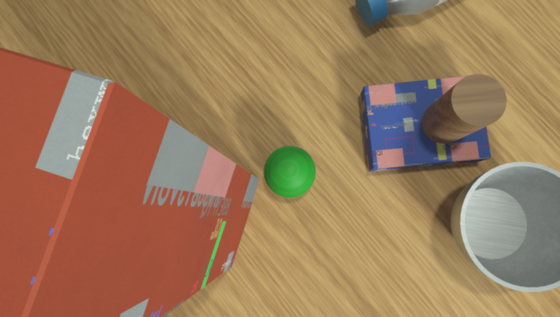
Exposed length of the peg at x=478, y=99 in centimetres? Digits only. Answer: 6.3
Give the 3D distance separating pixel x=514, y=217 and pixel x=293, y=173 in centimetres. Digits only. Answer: 17.2
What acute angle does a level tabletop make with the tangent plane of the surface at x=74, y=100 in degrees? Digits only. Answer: 0
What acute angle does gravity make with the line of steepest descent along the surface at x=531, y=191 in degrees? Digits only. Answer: 16
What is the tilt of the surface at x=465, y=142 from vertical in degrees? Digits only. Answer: 90
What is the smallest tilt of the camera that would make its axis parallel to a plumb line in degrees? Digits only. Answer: 8
